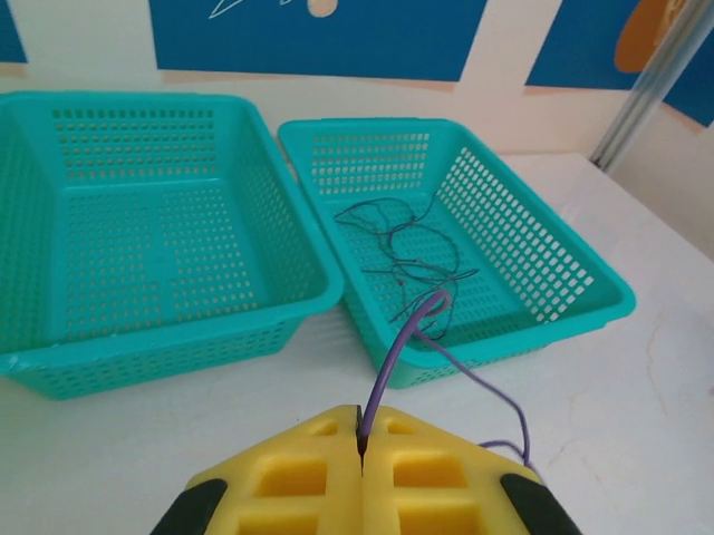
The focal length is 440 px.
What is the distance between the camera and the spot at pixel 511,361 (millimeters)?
453
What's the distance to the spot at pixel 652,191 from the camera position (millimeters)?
809
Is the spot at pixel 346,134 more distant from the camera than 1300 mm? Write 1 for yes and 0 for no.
0
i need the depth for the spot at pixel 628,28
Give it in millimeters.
685
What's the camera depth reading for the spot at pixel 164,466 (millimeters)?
321
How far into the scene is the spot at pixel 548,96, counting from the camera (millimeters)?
728
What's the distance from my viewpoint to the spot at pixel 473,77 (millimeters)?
652
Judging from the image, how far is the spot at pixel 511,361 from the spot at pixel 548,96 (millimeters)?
498
